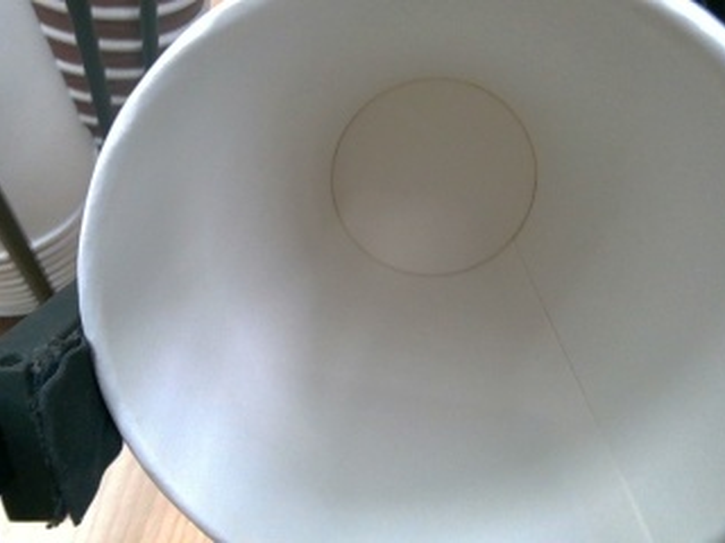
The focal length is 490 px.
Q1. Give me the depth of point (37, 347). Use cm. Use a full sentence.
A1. Point (37, 347) has a depth from the camera of 5.3 cm.

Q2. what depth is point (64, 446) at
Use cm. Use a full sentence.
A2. The range from the camera to point (64, 446) is 5.4 cm.

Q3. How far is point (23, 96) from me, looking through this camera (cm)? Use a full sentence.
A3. Relative to the camera, point (23, 96) sits at a depth of 13.1 cm.

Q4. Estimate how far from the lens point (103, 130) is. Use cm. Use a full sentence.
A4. In this image, the depth of point (103, 130) is roughly 17.8 cm.

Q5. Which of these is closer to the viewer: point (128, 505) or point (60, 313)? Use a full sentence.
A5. Of point (60, 313) and point (128, 505), the one nearer the lens is point (60, 313).

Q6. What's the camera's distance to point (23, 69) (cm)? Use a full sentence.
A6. The z-distance from the camera to point (23, 69) is 12.8 cm.

